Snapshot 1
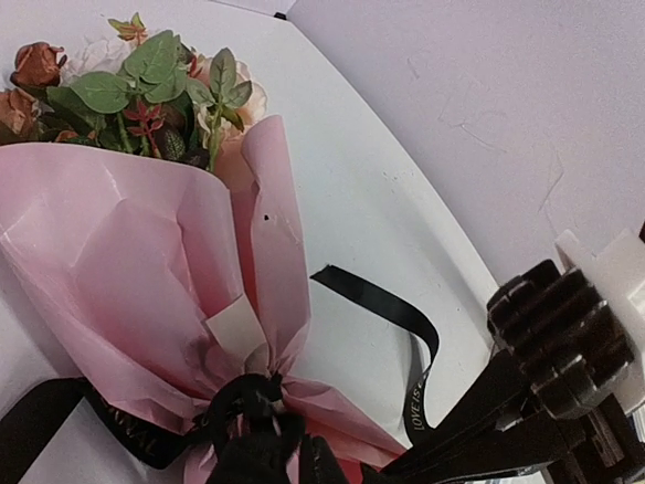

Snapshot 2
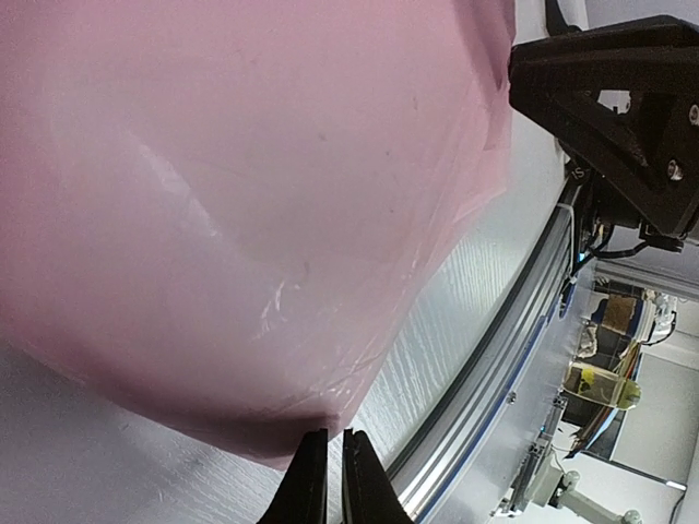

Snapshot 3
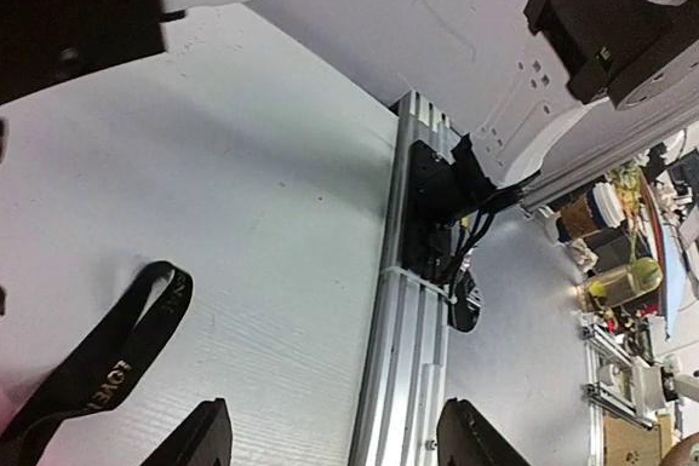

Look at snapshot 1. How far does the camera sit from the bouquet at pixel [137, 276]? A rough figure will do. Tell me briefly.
6 in.
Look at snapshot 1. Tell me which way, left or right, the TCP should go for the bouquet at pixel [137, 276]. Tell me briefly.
Left for the bouquet at pixel [137, 276].
